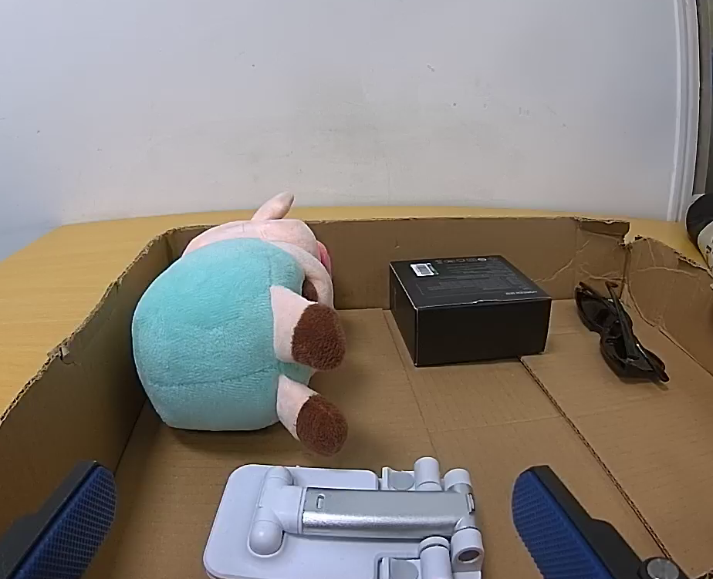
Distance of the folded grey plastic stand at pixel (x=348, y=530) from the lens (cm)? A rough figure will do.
16 cm
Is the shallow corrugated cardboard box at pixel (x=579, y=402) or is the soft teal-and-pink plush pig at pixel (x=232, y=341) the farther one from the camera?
The shallow corrugated cardboard box
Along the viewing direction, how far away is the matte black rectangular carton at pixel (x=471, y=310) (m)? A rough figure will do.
0.31 m
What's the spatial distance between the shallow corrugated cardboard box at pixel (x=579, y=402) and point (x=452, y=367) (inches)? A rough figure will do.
4 in
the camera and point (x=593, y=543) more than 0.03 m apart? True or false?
True
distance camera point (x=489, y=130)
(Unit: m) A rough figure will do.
0.82 m
